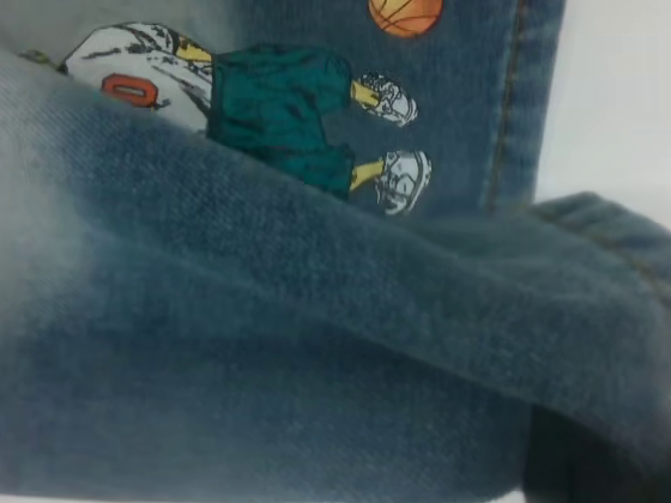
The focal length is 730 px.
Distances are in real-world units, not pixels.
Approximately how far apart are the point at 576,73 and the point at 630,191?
4.9 cm

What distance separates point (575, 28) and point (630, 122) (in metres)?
0.042

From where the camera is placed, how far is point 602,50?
282 mm

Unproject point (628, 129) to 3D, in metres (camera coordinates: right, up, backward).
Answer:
(0.111, 0.046, -0.282)

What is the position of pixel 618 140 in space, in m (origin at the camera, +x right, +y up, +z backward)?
(0.107, 0.042, -0.282)

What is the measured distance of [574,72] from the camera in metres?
0.281

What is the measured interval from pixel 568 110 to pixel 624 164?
0.030m

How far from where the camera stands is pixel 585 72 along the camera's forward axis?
282 millimetres

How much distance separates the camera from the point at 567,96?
281 mm

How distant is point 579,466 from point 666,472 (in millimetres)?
23

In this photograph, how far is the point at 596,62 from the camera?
0.925ft

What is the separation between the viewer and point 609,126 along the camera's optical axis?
28.2 centimetres

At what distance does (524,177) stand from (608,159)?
34 mm

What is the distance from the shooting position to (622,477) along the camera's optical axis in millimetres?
98

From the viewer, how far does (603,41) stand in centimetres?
28.2

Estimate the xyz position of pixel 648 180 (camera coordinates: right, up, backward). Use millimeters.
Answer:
(119, 27, -282)

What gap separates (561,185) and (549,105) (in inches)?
1.19

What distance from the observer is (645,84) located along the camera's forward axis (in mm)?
282
